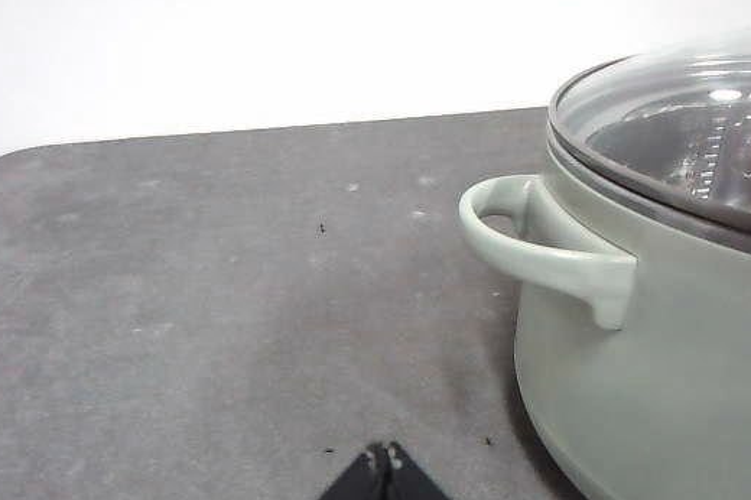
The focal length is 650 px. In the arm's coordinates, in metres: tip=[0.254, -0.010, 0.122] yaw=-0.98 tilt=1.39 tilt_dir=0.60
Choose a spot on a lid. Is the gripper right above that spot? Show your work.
Lid: at (714, 127)
Going straight down, the gripper lands: below the picture
Offset right in the picture ≈ 0.160 m
Offset up in the picture ≈ 0.223 m
Picture right, in the arm's axes = (cos(yaw), sin(yaw)) = (cos(-0.98), sin(-0.98)) = (0.557, -0.830)
Picture up, in the arm's axes = (-sin(yaw), cos(yaw)) = (0.830, 0.557)
Move = offset right · picture right + offset up · picture up = 0.160 · (0.557, -0.830) + 0.223 · (0.830, 0.557) = (0.274, -0.009) m
Goal = tip + move = (0.254, -0.010) + (0.274, -0.009) = (0.528, -0.019) m
Distance to move = √(0.274² + (-0.009)²) = 0.274 m
Lined up (within 0.02 m)? 0.274 ≥ 0.02, so no
